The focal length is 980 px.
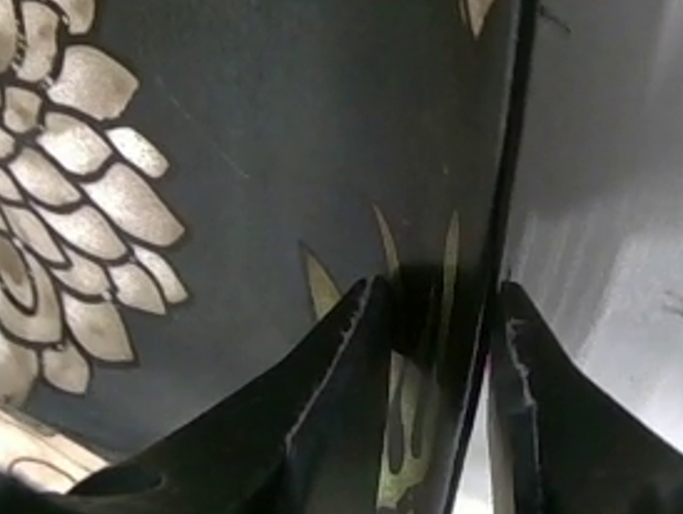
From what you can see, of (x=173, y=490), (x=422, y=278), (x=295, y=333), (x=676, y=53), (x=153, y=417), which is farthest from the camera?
(x=153, y=417)

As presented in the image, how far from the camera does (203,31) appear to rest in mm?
157

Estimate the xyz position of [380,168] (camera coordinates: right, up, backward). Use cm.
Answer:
(0.6, 1.4, -15.3)

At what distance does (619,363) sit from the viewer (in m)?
0.157

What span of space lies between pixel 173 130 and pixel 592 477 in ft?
0.373

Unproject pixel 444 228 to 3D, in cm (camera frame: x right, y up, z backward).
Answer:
(1.6, 0.5, -15.2)

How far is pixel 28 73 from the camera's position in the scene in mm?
178

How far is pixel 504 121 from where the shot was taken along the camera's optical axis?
0.452 feet

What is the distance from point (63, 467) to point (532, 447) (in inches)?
7.75

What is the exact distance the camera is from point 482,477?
0.188 metres

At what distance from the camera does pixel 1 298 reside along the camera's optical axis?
0.211 m

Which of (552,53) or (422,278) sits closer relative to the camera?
(552,53)

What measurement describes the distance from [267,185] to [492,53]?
5.0cm

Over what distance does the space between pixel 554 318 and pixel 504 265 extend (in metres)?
0.012

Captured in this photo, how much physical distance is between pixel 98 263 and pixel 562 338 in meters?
0.091

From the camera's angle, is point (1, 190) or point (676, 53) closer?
point (676, 53)

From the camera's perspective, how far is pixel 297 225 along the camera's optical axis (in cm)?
16.8

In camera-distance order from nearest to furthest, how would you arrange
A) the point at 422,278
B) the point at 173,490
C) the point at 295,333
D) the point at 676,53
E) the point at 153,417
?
the point at 173,490
the point at 676,53
the point at 422,278
the point at 295,333
the point at 153,417

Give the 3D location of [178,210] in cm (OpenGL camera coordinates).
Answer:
(-2.8, 0.8, -18.0)

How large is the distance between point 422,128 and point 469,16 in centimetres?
2.0

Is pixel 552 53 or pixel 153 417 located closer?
pixel 552 53

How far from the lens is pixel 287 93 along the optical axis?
15.5 cm

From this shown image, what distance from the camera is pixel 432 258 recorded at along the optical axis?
0.156 m
